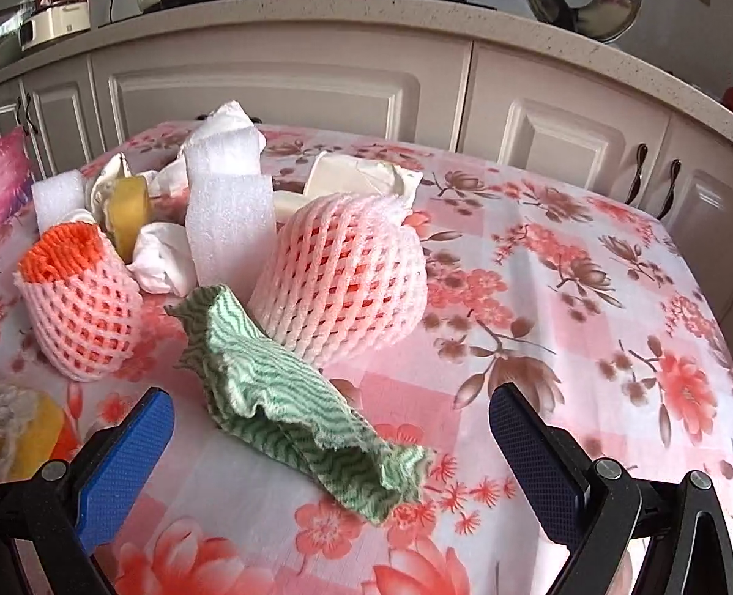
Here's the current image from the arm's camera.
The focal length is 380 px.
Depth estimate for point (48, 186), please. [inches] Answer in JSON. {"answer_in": 9.6}
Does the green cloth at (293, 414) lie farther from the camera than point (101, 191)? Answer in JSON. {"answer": false}
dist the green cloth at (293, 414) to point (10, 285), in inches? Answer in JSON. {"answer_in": 12.4}
